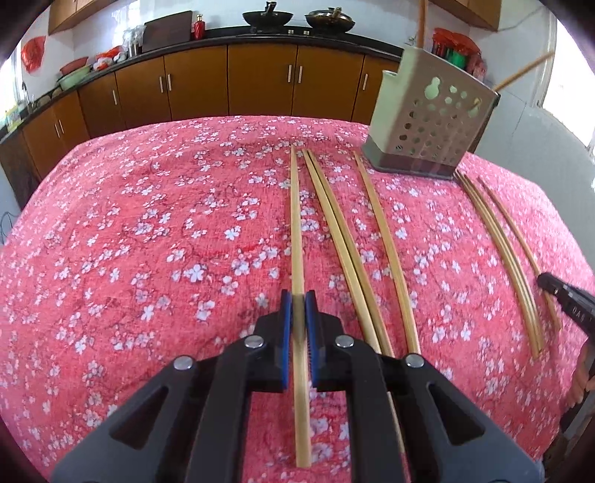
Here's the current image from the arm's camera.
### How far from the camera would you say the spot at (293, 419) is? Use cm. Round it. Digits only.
9

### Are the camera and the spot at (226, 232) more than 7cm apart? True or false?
True

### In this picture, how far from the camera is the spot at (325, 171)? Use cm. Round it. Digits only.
22

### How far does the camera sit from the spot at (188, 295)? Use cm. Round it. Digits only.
12

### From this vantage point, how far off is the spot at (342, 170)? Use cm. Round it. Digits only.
22

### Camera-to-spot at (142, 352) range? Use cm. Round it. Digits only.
10

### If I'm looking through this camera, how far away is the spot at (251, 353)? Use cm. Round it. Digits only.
7

